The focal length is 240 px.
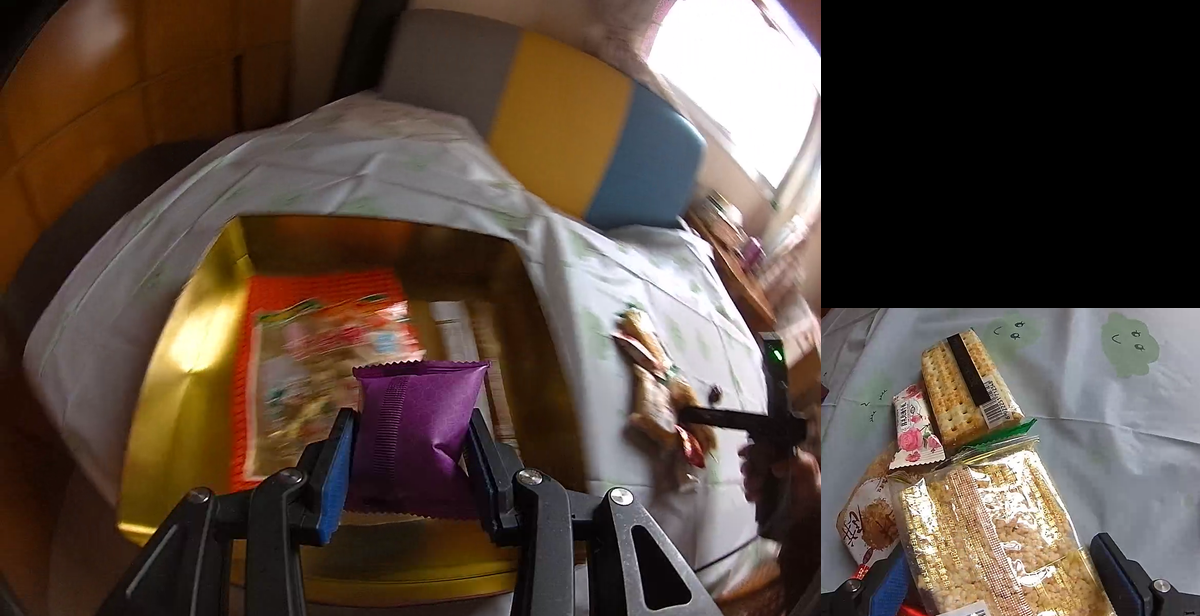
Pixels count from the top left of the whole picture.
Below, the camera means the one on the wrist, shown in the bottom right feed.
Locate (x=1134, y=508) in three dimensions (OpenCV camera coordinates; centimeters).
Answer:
(6.6, 2.4, 11.5)

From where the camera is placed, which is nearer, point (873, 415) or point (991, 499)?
point (991, 499)

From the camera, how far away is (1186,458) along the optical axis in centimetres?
11.5

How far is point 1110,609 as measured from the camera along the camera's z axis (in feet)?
0.28

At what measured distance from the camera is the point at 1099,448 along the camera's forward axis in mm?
130

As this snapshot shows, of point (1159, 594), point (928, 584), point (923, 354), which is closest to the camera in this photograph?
point (1159, 594)

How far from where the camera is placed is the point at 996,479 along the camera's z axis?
0.355 feet

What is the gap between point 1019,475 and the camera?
110 millimetres

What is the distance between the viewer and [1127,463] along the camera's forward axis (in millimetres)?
124

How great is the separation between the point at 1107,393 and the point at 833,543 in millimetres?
235

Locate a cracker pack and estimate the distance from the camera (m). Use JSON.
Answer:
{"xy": [963, 385], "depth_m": 0.148}

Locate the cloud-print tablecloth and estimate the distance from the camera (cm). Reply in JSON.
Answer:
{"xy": [1129, 412], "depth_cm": 13.2}

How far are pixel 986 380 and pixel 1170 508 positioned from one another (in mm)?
131

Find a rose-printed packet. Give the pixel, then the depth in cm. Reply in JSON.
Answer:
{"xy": [916, 432], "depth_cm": 14.0}

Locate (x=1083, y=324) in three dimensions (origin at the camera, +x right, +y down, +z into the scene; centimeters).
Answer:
(5.7, -10.7, 16.1)

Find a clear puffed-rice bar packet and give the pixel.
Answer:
[1006,547]

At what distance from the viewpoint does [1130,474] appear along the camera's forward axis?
0.398ft

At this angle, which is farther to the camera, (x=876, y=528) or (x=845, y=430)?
(x=845, y=430)

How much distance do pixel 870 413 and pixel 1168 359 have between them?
244mm

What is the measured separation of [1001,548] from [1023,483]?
3.1 centimetres

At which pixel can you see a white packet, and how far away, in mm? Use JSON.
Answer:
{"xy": [868, 523], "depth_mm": 124}

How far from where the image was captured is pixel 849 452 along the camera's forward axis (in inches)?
6.98
